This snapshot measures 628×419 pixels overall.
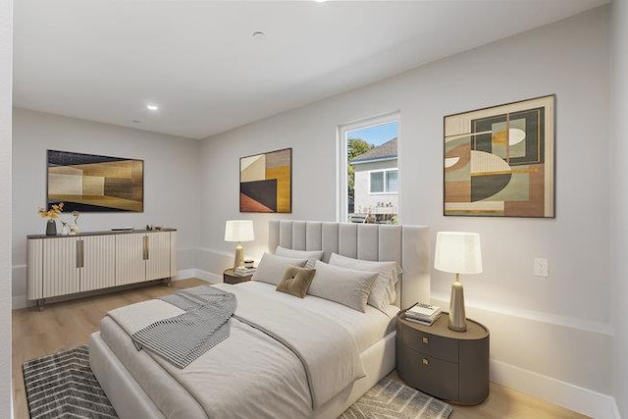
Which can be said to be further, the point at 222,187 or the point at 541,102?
the point at 222,187

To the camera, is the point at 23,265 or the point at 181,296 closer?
the point at 181,296

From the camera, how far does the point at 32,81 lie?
317 centimetres

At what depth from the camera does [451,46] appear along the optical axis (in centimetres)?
250

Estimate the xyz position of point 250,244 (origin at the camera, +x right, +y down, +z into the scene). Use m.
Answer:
(-0.99, 0.55, 4.71)

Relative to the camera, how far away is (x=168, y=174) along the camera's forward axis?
5473 mm

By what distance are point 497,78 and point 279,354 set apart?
2607 millimetres

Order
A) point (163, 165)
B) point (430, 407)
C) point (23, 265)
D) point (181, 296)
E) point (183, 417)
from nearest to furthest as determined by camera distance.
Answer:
1. point (183, 417)
2. point (430, 407)
3. point (181, 296)
4. point (23, 265)
5. point (163, 165)

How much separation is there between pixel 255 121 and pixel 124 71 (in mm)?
1965

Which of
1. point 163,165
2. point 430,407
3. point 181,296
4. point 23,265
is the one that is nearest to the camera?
point 430,407

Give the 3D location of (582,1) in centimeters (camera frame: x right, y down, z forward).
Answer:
(174, -135, 195)

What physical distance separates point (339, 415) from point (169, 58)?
125 inches

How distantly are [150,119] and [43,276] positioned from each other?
8.32ft

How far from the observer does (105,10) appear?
6.76ft

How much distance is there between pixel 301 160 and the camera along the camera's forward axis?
3.95 meters

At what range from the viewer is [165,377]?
1574 mm

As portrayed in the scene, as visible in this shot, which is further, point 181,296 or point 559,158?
point 181,296

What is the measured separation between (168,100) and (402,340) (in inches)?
147

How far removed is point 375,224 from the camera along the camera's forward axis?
306 cm

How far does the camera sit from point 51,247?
3.95m

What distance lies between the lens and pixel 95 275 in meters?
4.33

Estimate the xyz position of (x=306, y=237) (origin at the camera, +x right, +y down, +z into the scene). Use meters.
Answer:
(-0.09, 0.34, 3.56)

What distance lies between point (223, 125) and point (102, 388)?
149 inches
